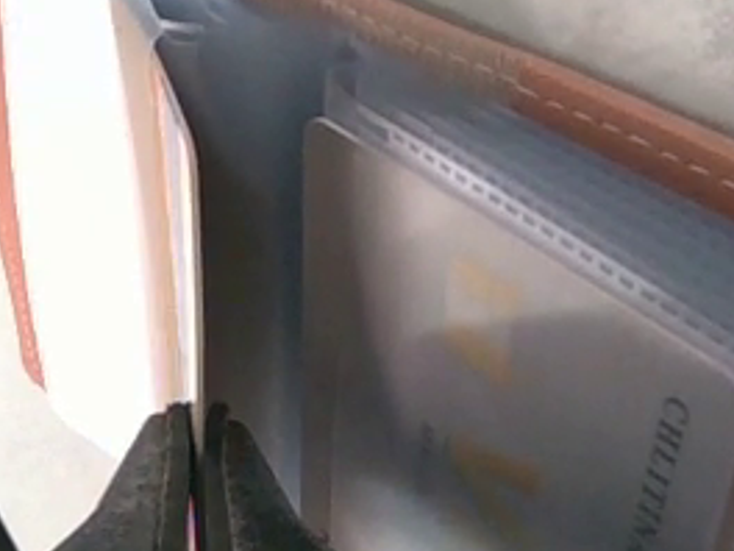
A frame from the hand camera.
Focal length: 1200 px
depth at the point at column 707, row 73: 0.105 m.
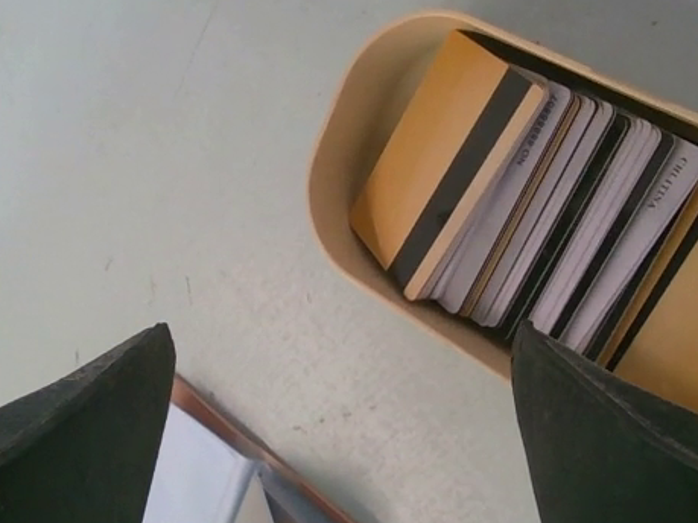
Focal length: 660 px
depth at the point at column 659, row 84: 0.225 m.
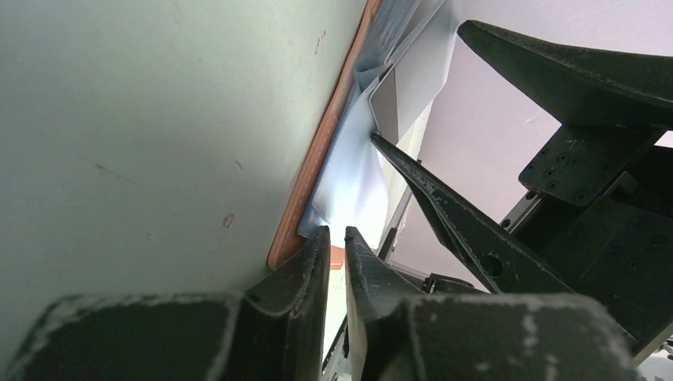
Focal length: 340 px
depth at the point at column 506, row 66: 0.161 m.
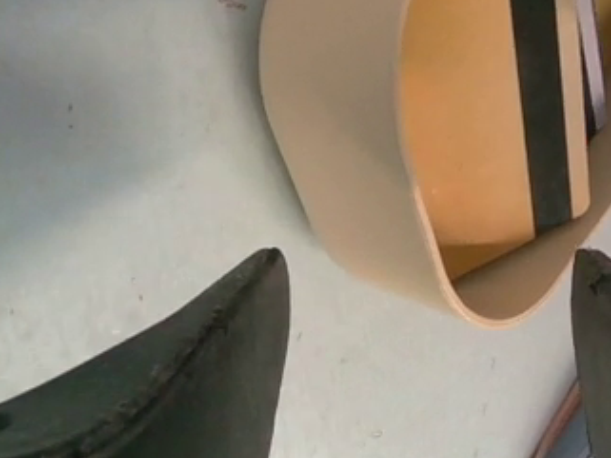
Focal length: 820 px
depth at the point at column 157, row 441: 0.083 m.
